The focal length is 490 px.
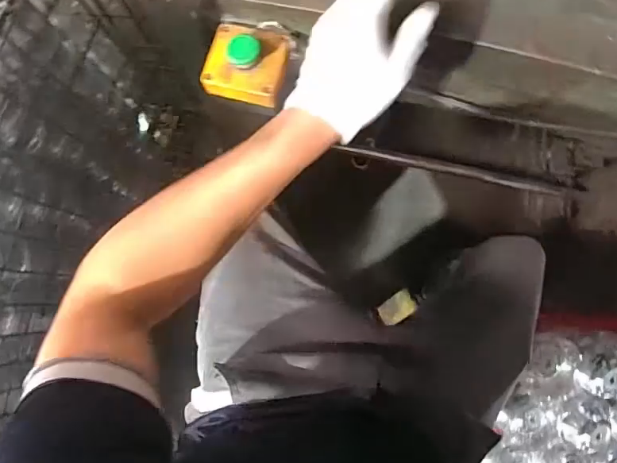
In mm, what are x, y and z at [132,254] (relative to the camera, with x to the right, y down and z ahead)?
(-123, 20, 332)

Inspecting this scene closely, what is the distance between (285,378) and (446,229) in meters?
0.667

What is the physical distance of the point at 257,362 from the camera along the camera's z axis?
1.793ft

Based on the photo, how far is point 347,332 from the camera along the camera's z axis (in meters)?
0.583

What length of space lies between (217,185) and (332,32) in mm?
149

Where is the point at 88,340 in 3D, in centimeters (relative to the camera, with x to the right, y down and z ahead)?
(-14.4, 8.0, 30.2)

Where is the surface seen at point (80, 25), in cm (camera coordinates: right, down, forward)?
(-31.3, -26.7, 57.0)

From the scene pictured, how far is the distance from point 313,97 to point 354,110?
0.034 m

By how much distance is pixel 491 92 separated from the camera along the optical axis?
533 mm

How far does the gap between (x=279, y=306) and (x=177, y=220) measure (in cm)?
29.6

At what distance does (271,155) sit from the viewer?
34.7 cm

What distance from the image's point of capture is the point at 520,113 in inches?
22.80

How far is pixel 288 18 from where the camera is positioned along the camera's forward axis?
1.512 ft

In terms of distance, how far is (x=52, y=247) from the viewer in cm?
67.7

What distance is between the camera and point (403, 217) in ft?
3.704

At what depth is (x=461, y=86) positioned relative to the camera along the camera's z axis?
1.776 feet
